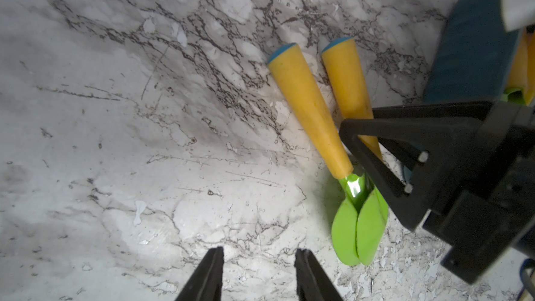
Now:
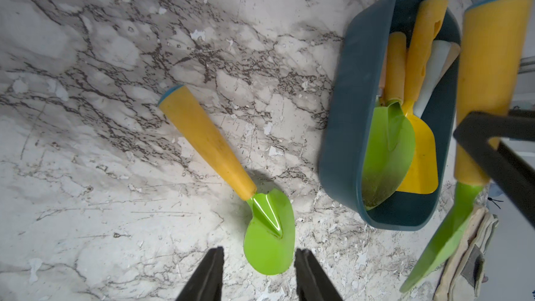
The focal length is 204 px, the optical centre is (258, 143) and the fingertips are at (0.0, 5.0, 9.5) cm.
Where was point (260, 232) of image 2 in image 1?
[349, 217]
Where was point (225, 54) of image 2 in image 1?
[329, 20]
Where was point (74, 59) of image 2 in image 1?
[197, 5]
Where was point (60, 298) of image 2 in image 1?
[157, 245]
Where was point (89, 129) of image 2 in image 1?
[200, 79]
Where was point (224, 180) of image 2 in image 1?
[316, 154]
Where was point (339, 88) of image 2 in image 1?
[439, 72]
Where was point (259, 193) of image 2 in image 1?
[354, 174]
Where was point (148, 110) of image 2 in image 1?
[253, 68]
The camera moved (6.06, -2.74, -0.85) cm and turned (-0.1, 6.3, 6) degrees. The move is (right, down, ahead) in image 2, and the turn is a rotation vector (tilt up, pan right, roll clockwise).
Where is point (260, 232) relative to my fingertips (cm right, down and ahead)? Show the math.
Same point in image 1: (349, 217)
Lens distortion: small
Corrected for the turn = (349, 217) rotated by (0.1, -6.3, -6) degrees = (330, 205)
Parallax in x = 330 − 260 = 70 px
Pixels from centre = 330 − 258 = 72 px
Depth = (focal length × move right − pixels from centre × move ahead) / parallax = (204 × 6.06 − 72 × (-0.85)) / 70 = (1236.24 − (-61.2)) / 70 = 1297.44 / 70 = 18.5 cm
Right of the camera ≈ 0.2 cm
Down from the camera ≈ 7.6 cm
From the fingertips = (right, down, depth) − fingertips = (0.2, 7.6, 18.5) − (0.0, 5.0, 9.5) = (0.2, 2.6, 9.0) cm
Would closing now pinch that exact spot? no
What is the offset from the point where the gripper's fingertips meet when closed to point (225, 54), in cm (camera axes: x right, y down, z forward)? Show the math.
Same point in image 1: (329, 20)
Lens distortion: small
Corrected for the turn = (329, 20) rotated by (0.1, -6.3, -6) degrees = (292, 18)
Parallax in x = 292 − 225 = 67 px
Pixels from centre = 292 − 258 = 34 px
Depth = (focal length × move right − pixels from centre × move ahead) / parallax = (204 × 6.06 − 34 × (-0.85)) / 67 = (1236.24 − (-28.9)) / 67 = 1265.14 / 67 = 18.9 cm
Right of the camera ≈ -3.0 cm
Down from the camera ≈ -7.8 cm
From the fingertips = (right, down, depth) − fingertips = (-3.0, -7.8, 18.9) − (0.0, 5.0, 9.5) = (-3.0, -12.8, 9.4) cm
Would closing now pinch that exact spot? no
